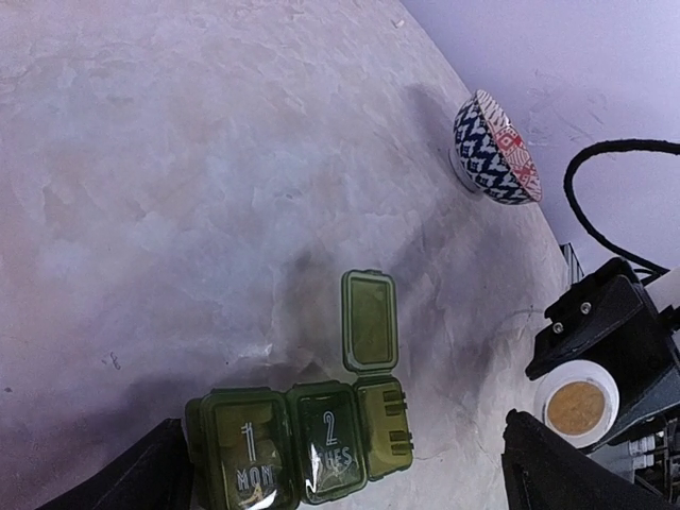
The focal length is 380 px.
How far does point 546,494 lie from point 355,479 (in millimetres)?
67

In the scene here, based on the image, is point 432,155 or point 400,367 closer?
point 400,367

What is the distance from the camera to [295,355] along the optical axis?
0.485 ft

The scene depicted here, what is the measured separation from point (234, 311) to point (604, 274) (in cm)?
19.1

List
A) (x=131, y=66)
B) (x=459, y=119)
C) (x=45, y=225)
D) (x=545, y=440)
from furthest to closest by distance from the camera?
(x=459, y=119), (x=131, y=66), (x=45, y=225), (x=545, y=440)

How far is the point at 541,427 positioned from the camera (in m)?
0.078

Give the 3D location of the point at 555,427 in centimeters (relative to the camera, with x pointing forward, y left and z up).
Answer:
(10.2, -7.1, -5.7)

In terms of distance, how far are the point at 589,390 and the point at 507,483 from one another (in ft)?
0.129

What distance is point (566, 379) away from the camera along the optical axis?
10.2cm

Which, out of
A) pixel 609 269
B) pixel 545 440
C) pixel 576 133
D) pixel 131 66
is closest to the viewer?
pixel 545 440

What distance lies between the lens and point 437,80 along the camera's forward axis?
1.345ft

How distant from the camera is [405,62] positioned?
1.184 ft

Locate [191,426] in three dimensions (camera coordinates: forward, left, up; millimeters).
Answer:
(95, 43, -49)

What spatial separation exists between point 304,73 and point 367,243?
0.120 meters

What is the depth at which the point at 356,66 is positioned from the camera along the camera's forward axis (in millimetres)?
279

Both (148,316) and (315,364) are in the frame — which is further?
(315,364)

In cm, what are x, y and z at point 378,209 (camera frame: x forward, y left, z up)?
(22.3, -2.2, 2.7)

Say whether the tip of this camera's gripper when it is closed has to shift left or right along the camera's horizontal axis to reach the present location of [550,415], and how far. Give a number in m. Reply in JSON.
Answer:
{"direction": "right", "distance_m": 0.068}

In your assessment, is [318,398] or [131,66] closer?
[318,398]

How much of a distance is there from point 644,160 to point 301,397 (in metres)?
0.649

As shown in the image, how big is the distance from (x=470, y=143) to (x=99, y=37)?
268 millimetres

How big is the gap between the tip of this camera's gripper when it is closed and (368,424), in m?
0.035

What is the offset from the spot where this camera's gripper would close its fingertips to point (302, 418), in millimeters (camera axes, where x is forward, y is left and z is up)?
(17, 14, -1)

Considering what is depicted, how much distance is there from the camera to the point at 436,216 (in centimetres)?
26.9

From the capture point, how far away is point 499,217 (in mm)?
368

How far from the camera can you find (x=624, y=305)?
14.3 centimetres

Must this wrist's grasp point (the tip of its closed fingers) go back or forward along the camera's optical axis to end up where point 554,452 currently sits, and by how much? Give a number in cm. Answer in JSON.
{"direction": "back", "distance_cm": 2.6}
